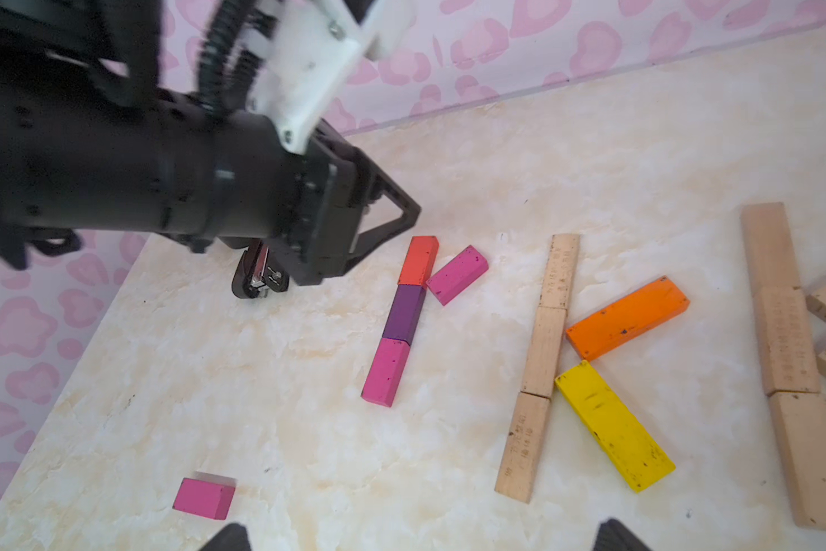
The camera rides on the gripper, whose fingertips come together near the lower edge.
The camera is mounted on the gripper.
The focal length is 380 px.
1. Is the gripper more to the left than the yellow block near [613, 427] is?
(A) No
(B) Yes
(B) Yes
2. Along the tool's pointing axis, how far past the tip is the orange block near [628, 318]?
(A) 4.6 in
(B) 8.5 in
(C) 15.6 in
(B) 8.5 in
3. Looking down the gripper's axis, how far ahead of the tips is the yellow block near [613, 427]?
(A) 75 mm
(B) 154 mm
(B) 154 mm
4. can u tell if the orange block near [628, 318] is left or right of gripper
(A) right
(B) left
(A) right
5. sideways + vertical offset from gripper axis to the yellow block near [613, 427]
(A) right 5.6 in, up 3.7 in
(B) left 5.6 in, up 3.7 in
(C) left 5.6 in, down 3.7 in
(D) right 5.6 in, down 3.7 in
(D) right 5.6 in, down 3.7 in
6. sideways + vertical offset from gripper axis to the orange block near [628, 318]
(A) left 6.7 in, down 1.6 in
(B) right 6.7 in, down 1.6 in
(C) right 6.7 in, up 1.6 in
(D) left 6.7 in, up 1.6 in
(B) right 6.7 in, down 1.6 in
